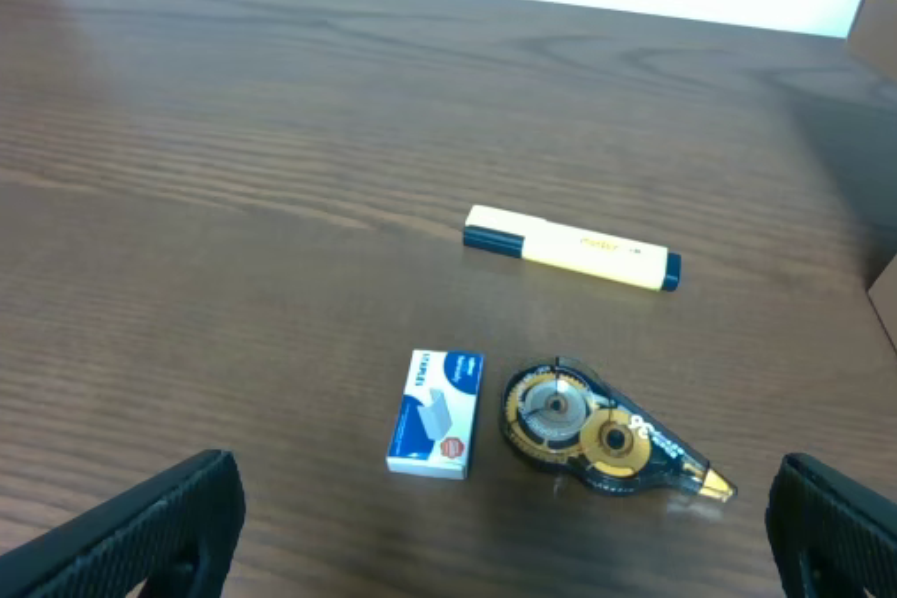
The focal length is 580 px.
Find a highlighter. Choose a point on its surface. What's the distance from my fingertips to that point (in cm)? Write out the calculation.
Where the fingertips would meet: at (495, 484), depth ≈ 9.5 cm
Highlighter: at (510, 234), depth ≈ 30.8 cm
Forward = object depth − fingertip depth = 30.8 − 9.5 = 21.3 cm
Right of the fingertips ≈ 0.6 cm
Down from the fingertips ≈ -5.9 cm
Total distance = √(forward² + right² + down²) = √(21.3² + 0.6² + (-5.9)²) = 22.1 cm
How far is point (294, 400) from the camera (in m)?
0.247
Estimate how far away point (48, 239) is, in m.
0.301
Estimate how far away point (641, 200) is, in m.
0.355
